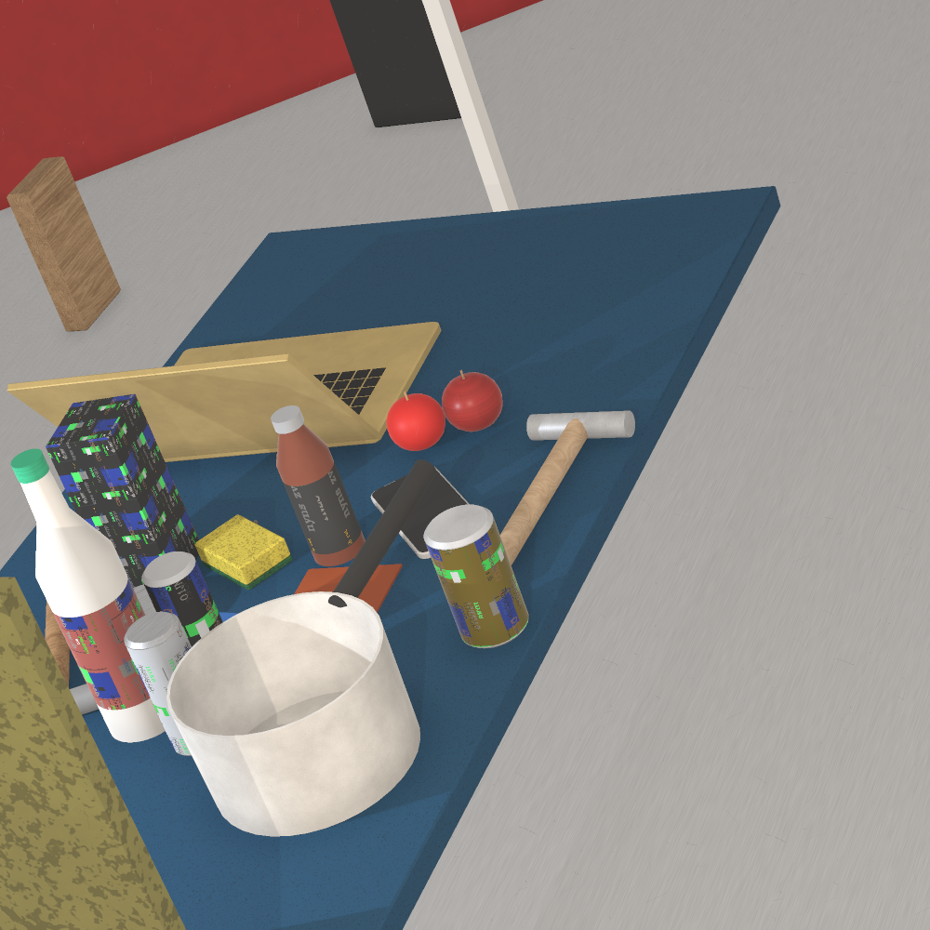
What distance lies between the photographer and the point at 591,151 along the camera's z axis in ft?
17.295

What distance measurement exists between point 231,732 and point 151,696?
0.263ft

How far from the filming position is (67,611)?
2339 mm

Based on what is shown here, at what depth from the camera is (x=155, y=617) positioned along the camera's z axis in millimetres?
2328

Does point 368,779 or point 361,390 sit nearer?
point 368,779

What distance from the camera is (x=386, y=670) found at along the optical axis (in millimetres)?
2220

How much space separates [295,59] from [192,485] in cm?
332.0

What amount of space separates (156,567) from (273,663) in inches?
5.84

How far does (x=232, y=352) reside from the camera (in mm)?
3000

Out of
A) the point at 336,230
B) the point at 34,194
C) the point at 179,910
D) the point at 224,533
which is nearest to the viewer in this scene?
the point at 179,910

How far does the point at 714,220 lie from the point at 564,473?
50.6 cm

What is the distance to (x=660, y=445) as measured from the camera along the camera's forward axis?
167.21 inches

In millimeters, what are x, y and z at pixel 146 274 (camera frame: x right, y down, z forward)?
(-672, -401, 5430)

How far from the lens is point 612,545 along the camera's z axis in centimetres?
404.6

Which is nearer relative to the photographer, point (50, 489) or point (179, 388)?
point (50, 489)

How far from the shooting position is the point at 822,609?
12.274 feet

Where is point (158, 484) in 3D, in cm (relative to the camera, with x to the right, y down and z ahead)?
(-30.9, 1.9, 260.0)

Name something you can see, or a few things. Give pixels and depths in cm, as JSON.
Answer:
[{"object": "can", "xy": [476, 576], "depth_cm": 232.1}, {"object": "bottle", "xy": [315, 490], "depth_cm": 252.2}]
